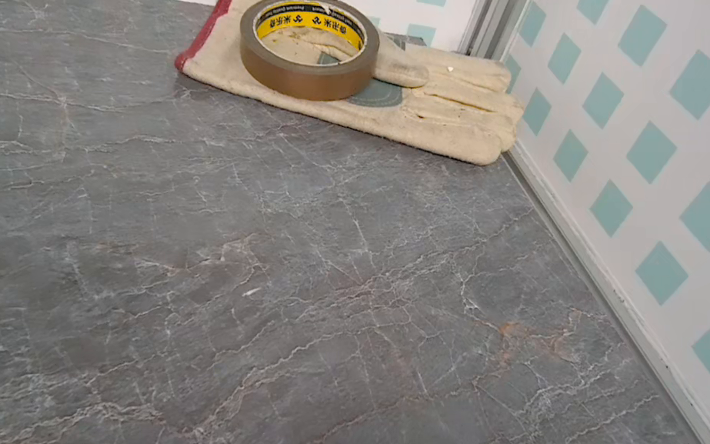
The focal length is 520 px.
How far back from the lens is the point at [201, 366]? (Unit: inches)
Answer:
About 8.2 inches.
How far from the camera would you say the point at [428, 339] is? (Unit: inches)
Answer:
9.8 inches from the camera.
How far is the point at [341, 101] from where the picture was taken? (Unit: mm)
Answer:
Approximately 362 millimetres.
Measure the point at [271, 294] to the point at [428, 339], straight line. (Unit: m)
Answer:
Best guess: 0.078 metres.
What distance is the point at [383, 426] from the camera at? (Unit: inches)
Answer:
It's roughly 8.3 inches from the lens.
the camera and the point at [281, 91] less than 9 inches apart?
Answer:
No.
